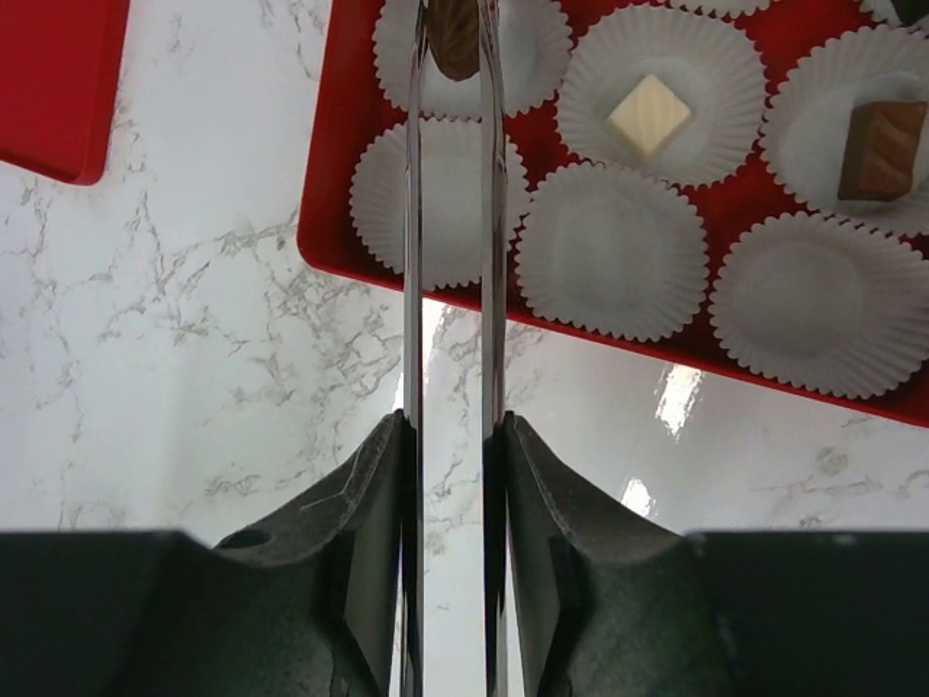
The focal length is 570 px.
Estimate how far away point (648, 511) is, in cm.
27.2
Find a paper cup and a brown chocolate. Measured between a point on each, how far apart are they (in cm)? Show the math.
Paper cup: pixel (701, 57), depth ≈ 21.7 cm
Brown chocolate: pixel (886, 129), depth ≈ 20.8 cm
Difference across the image ≈ 7.2 cm
Depth difference = 21.7 − 20.8 = 0.9 cm
Total distance = √(difference across the image² + depth difference²) = √(7.2² + 0.9²) = 7.3 cm
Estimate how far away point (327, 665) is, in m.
0.066
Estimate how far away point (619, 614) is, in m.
0.051
